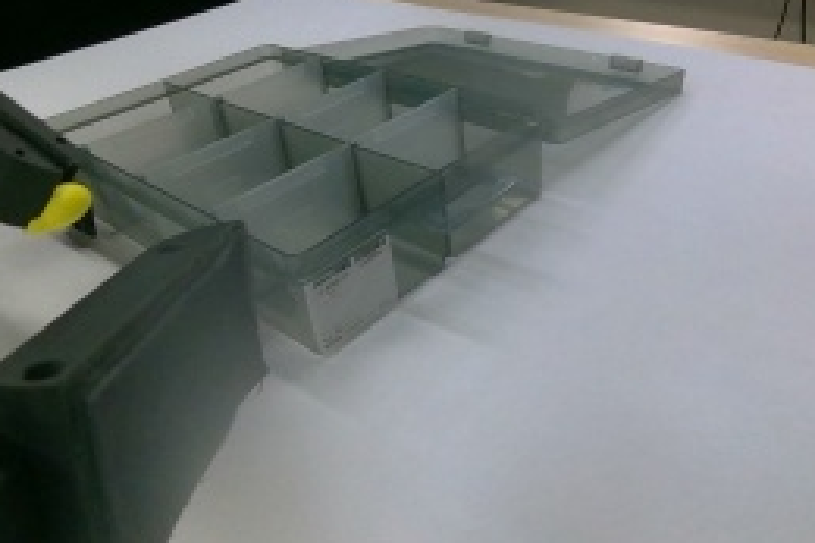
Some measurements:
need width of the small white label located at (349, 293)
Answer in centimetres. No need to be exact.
Approx. 3 centimetres.
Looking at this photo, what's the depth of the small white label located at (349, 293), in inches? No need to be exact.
Approx. 9 inches.
